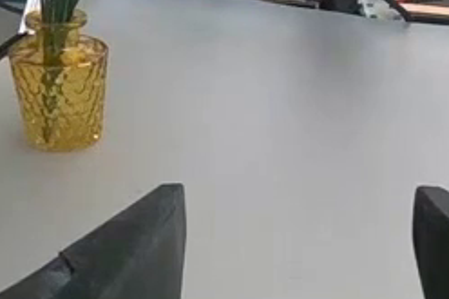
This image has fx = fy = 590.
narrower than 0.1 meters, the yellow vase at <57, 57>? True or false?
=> true
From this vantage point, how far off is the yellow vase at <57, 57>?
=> 43.4 centimeters
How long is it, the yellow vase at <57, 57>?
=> 9.8 centimeters
